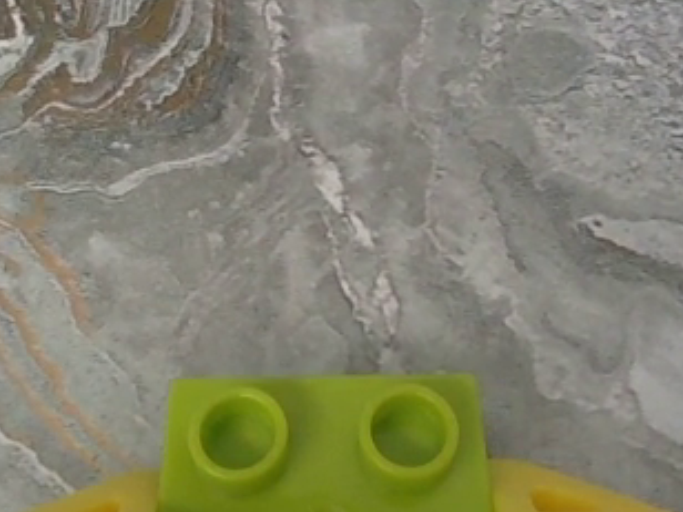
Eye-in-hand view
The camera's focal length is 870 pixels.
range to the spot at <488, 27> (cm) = 12
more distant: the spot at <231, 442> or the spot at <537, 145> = spot at <537, 145>
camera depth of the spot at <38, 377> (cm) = 11
